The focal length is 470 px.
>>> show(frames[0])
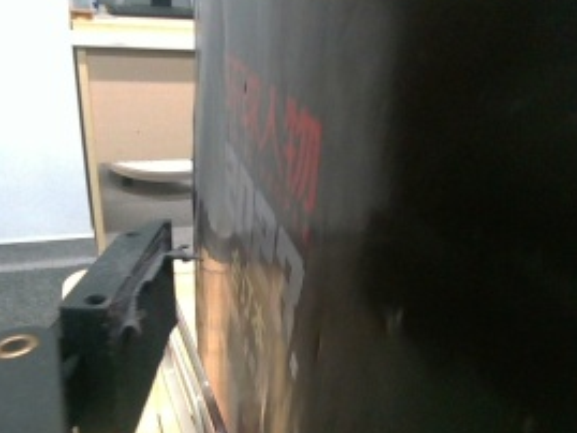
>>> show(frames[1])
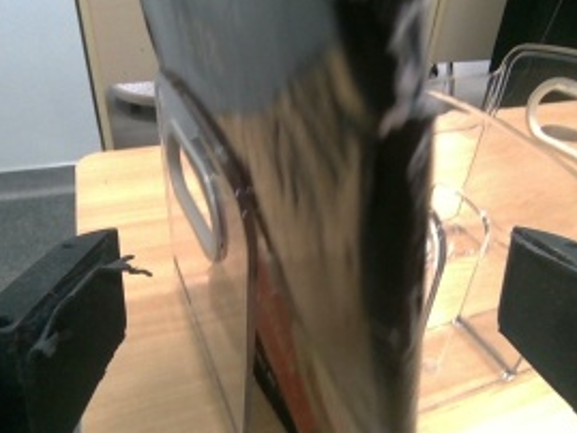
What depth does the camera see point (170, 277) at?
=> 0.3 metres.
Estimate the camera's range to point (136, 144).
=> 1.8 metres.
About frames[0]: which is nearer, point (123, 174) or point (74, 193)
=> Point (74, 193).
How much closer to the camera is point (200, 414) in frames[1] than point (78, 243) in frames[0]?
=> 1.3 metres.
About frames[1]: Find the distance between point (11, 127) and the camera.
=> 1.4 metres.
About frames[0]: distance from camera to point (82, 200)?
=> 1.5 metres.
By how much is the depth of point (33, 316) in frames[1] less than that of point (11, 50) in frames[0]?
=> 1.2 metres.
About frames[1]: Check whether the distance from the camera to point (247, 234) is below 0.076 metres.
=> No.
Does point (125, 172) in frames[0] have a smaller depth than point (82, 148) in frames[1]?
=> No.
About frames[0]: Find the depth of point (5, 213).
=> 1.4 metres.
